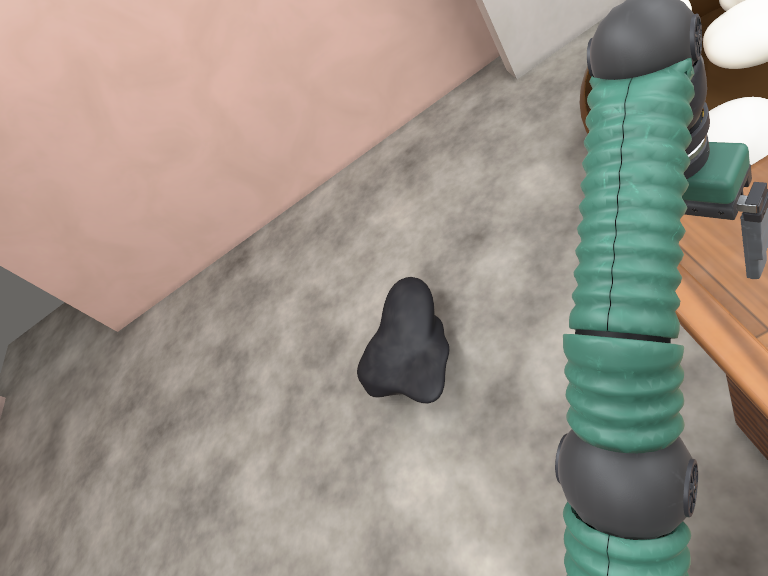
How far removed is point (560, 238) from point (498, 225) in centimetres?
28.6

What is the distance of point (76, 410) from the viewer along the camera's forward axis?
3.228 metres

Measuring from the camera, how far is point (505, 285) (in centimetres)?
212.8

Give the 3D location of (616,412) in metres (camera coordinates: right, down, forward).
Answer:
(0.154, 0.082, 0.369)

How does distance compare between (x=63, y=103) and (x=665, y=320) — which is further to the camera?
(x=63, y=103)

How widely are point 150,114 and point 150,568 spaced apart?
2016mm

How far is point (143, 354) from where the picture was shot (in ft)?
10.433

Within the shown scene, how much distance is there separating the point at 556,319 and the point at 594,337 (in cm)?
163.9

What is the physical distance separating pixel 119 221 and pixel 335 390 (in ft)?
5.244

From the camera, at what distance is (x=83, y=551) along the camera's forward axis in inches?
100.44

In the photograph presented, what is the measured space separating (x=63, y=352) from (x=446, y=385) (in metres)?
2.886

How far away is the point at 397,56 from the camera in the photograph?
280.0 cm

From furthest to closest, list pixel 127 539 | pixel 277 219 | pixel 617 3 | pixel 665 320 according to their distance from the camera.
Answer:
pixel 277 219 → pixel 617 3 → pixel 127 539 → pixel 665 320

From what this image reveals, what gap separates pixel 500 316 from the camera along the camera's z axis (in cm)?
206.4

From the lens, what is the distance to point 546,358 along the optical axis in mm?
1878

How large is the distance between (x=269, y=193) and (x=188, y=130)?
21.54 inches

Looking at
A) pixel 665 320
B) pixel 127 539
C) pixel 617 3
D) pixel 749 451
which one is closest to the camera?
pixel 665 320

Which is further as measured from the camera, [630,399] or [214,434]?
[214,434]

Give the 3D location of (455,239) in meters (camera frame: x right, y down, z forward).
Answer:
(0.307, -0.208, 2.395)

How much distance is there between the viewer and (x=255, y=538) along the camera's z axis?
2.097 metres

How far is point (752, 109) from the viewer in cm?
138.8

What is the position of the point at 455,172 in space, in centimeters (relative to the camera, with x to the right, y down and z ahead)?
(33.7, -54.5, 263.0)

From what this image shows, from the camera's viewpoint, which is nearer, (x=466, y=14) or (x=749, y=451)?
(x=749, y=451)
